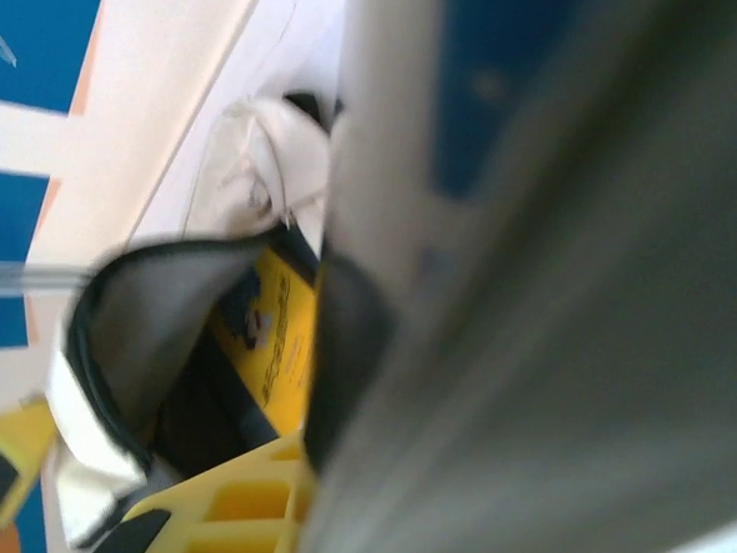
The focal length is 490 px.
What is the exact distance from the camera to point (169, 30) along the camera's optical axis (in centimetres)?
54.5

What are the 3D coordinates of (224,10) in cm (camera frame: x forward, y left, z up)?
(54.5, 16.2, 29.8)

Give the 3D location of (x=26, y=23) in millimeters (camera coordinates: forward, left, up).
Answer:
(490, 346, 257)

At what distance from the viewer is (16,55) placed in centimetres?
51.5

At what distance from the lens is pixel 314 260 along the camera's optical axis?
395mm

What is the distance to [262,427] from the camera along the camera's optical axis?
1.440 feet

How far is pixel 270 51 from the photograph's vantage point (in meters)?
0.49

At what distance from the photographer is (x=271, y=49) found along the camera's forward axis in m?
0.49

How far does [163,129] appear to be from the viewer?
668 millimetres

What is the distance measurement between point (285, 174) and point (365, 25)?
13.4 centimetres

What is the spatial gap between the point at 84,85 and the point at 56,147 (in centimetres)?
11.5

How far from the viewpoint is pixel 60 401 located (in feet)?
0.76

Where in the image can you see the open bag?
[158,318]

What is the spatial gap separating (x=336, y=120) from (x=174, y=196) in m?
0.37

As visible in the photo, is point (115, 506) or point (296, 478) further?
point (115, 506)

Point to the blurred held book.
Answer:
(532,293)

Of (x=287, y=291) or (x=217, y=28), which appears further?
(x=217, y=28)

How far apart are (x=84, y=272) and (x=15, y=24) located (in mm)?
523
